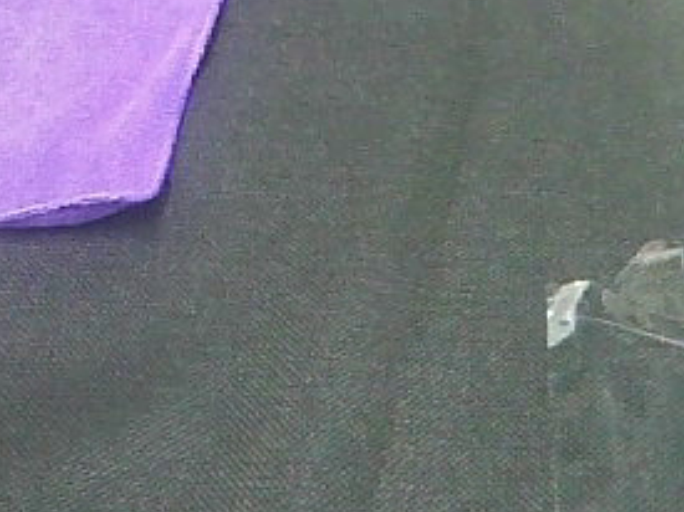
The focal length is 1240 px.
depth of the spot at (242, 441)	35.9 centimetres
depth of the spot at (491, 16)	44.8 centimetres
depth of the spot at (327, 421)	36.1 centimetres
